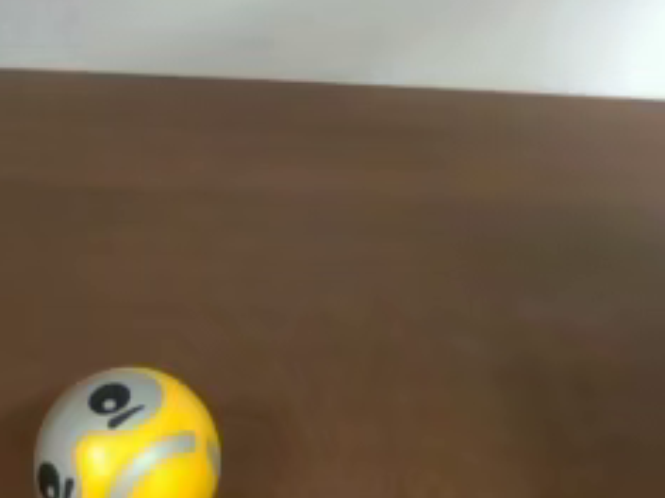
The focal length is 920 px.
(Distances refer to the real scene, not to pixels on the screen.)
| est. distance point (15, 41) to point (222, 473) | 0.397 meters |
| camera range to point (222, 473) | 0.326 meters |
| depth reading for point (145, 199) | 0.482 meters |
